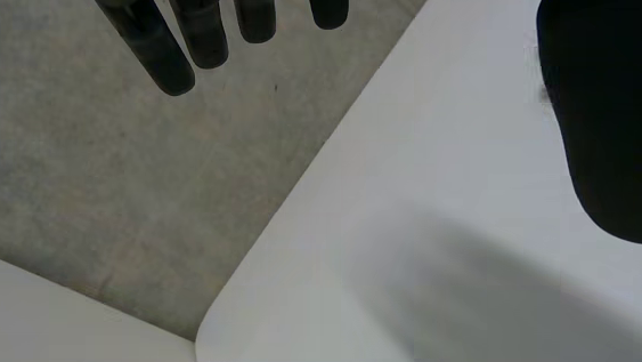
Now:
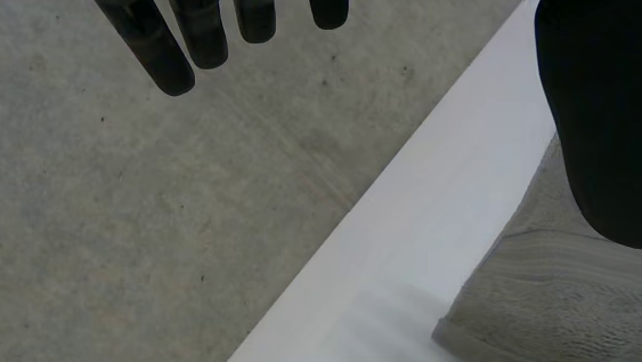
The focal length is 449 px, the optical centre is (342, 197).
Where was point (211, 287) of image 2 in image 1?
[285, 96]
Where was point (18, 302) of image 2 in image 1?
[111, 110]
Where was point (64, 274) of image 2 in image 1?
[147, 83]
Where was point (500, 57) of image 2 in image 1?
out of view
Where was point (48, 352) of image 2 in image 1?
[145, 159]
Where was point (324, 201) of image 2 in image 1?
[389, 5]
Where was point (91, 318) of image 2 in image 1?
[178, 126]
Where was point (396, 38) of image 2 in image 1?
out of view
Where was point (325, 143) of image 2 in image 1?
out of view
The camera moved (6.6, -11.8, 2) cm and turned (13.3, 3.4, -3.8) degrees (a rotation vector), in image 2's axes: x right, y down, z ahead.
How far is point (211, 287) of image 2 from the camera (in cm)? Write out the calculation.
Match in image 1: (285, 96)
Lens distortion: small
Corrected for the turn = (285, 96) rotated by (-13.3, -3.4, 3.8) degrees = (263, 197)
Parallax in y = 197 - 287 = -90 px
Pixels from centre = 197 - 197 = 0 px
Depth = (focal length * move down - pixels from centre * move ahead) / parallax = (449 * (-11.8) - 0 * 2) / (-90) = (-5298.2 - 0) / (-90) = -5298.2 / (-90) = 58.9 cm
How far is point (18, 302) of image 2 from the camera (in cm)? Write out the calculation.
Match in image 1: (111, 110)
Lens distortion: small
Corrected for the turn = (111, 110) rotated by (-13.3, -3.4, 3.8) degrees = (85, 198)
Parallax in y = 198 - 302 = -104 px
Pixels from centre = 198 - 197 = 1 px
Depth = (focal length * move down - pixels from centre * move ahead) / parallax = (449 * (-11.8) - 1 * 2) / (-104) = (-5298.2 - 2) / (-104) = -5300.2 / (-104) = 51.0 cm
